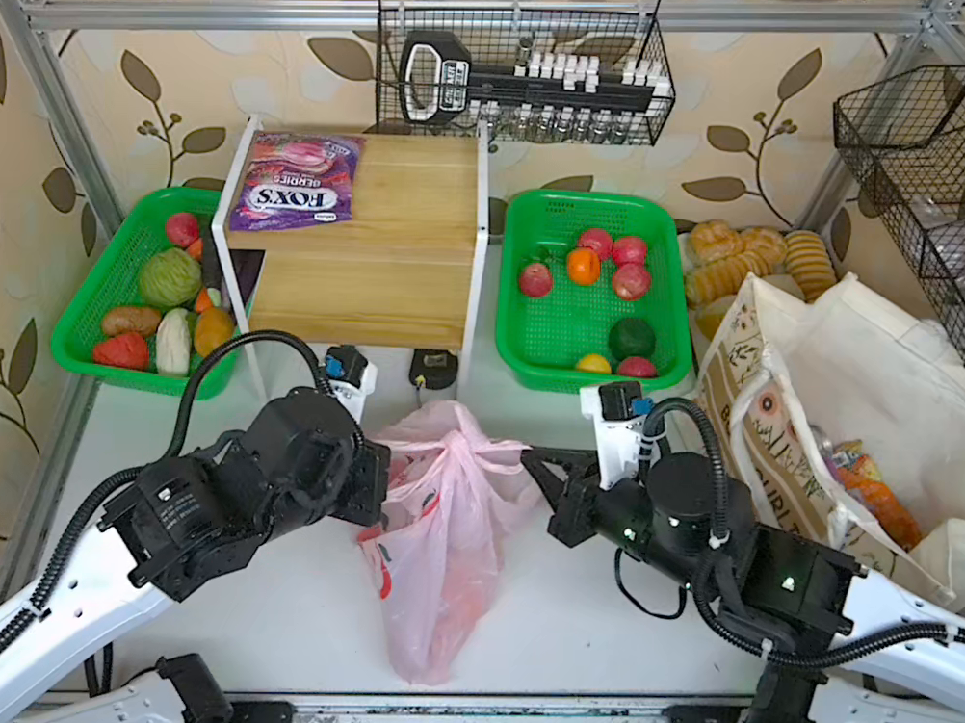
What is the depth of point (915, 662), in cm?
47.6
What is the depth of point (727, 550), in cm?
51.9
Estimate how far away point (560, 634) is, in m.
0.832
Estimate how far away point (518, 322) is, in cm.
111.2
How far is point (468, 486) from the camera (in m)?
0.684
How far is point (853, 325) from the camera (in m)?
0.774
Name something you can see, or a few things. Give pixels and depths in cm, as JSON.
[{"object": "green avocado", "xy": [627, 338], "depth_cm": 102.8}, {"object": "green cabbage", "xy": [169, 276], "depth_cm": 105.8}, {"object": "red apple", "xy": [535, 281], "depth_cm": 111.0}, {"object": "red strawberry", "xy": [117, 349], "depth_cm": 99.9}]
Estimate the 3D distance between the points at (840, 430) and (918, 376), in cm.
14.1
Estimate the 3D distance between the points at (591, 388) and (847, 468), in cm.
43.4
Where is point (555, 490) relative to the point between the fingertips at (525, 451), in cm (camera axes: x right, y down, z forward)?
2.4, 3.2, -3.0
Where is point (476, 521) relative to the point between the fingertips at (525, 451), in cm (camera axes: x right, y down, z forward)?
-5.0, 6.5, -1.7
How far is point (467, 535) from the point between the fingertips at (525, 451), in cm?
10.1
